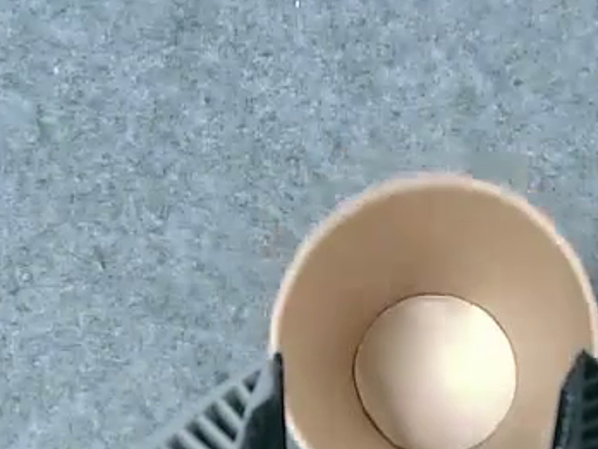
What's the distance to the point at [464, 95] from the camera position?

10.9 in.

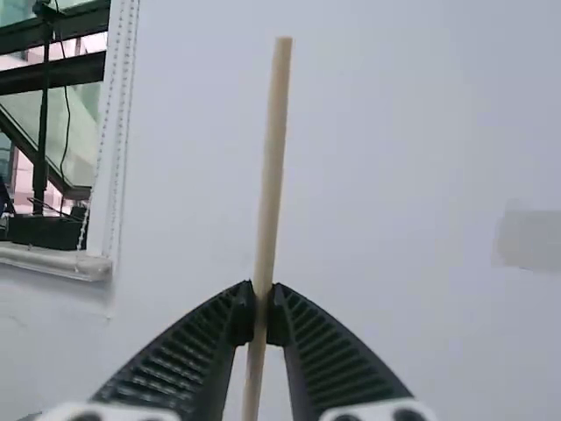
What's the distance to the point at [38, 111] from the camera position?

47.8 in.

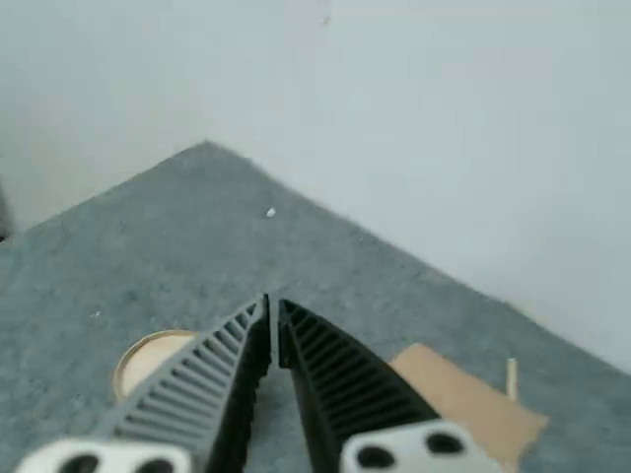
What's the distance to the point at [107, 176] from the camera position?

28.2 in.

